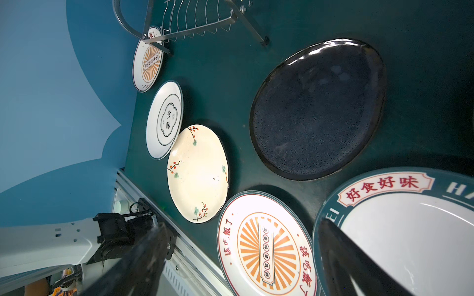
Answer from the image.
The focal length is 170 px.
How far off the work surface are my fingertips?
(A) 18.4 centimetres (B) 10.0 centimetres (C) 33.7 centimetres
(A) 18.4 centimetres
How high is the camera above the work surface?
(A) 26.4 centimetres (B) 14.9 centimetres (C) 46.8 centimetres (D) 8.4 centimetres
(A) 26.4 centimetres
